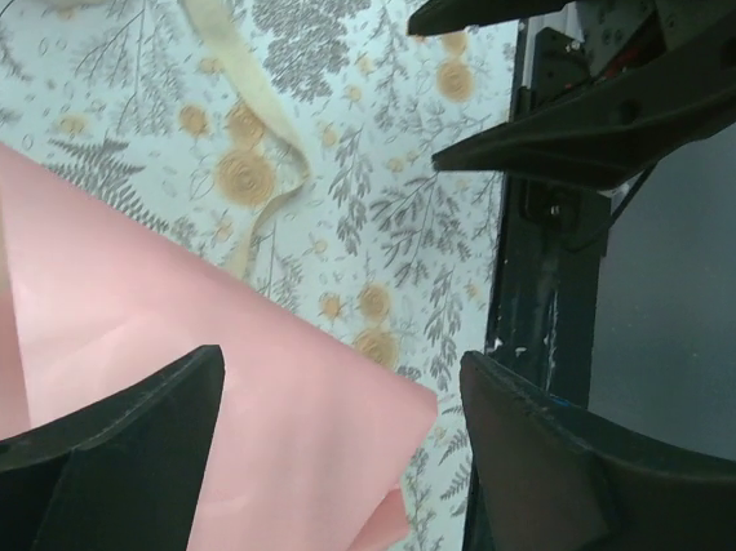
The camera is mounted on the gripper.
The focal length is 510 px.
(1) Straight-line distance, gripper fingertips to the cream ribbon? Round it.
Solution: approximately 0.33 metres
